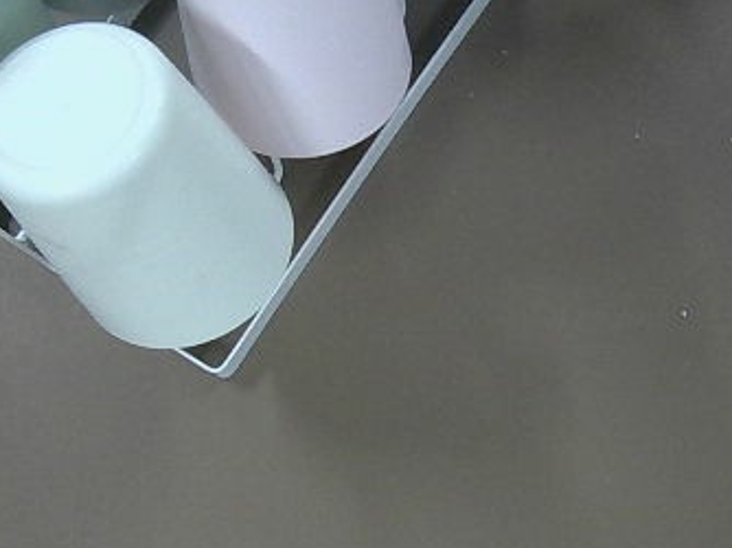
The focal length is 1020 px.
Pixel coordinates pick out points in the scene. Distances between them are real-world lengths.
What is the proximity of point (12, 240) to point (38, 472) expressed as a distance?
0.095 m

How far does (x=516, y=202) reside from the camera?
427 mm

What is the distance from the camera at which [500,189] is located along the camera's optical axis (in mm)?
429

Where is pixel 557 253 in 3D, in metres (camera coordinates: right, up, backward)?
(0.079, 0.009, -0.419)

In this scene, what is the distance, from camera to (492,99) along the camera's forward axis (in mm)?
440

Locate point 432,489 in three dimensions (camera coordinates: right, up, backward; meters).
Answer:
(0.026, -0.086, -0.400)

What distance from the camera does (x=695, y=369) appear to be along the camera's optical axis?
39.9cm

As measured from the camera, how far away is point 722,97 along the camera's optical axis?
1.403 ft

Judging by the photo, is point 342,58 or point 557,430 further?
point 557,430

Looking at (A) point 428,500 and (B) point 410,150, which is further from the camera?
(B) point 410,150

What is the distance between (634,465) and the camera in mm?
392

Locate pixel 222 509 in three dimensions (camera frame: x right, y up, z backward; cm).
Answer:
(-5.8, -9.5, -40.8)

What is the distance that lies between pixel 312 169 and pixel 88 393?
0.432 ft

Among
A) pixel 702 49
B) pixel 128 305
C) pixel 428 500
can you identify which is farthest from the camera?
pixel 702 49

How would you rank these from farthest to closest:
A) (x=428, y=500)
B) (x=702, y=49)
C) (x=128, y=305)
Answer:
(x=702, y=49) → (x=428, y=500) → (x=128, y=305)

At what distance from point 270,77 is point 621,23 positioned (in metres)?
0.191

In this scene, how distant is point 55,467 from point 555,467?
0.666 ft

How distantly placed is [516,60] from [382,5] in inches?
5.23

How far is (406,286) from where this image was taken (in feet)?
1.389

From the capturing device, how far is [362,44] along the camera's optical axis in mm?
323

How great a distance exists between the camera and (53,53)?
0.933ft

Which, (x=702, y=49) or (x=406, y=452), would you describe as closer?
(x=406, y=452)

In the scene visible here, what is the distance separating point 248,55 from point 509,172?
152 mm
